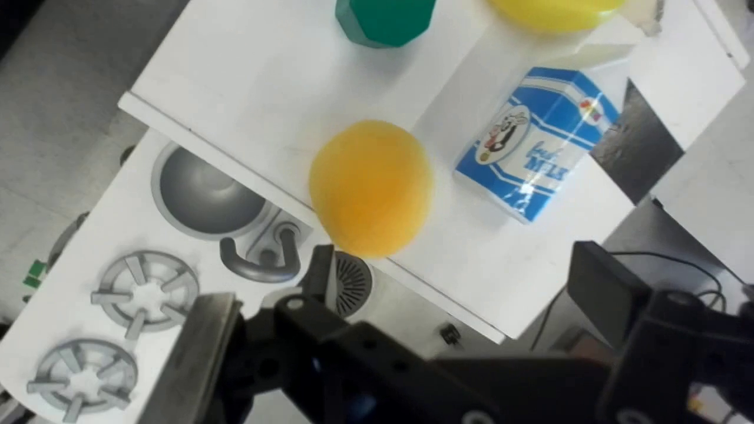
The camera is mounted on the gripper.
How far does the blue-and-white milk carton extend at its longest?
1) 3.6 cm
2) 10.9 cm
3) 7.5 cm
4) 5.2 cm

2

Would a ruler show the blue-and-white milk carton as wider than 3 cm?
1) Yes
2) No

1

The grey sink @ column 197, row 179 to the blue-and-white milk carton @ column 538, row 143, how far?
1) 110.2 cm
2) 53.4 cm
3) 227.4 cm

2

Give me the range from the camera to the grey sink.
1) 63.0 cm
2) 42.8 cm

1

